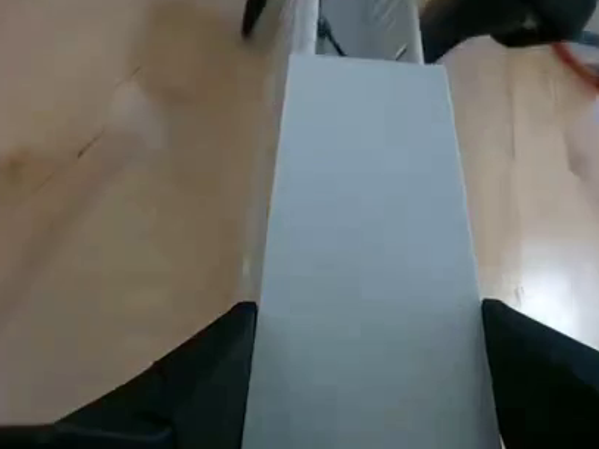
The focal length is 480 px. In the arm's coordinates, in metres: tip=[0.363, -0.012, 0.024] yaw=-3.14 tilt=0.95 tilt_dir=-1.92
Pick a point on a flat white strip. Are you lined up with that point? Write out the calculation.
Flat white strip: at (367, 264)
Where the gripper would land, going straight down: (383, 330)
Gap right in the picture ≈ -0.011 m
Gap up in the picture ≈ 0.009 m
Picture right, in the arm's axes = (cos(yaw), sin(yaw)) = (cos(-3.14), sin(-3.14)) = (-1.000, -0.002)
Picture up, in the arm's axes = (-sin(yaw), cos(yaw)) = (0.002, -1.000)
Move = gap right × picture right + gap up × picture up = -0.011 × (-1.000, -0.002) + 0.009 × (0.002, -1.000) = (0.011, -0.009) m
Target = tip + move = (0.363, -0.012) + (0.011, -0.009) = (0.374, -0.021) m
Length of the move = √(0.011² + (-0.009)²) = 0.014 m
Lined up (within 0.02 m)? 0.014 < 0.02, so yes
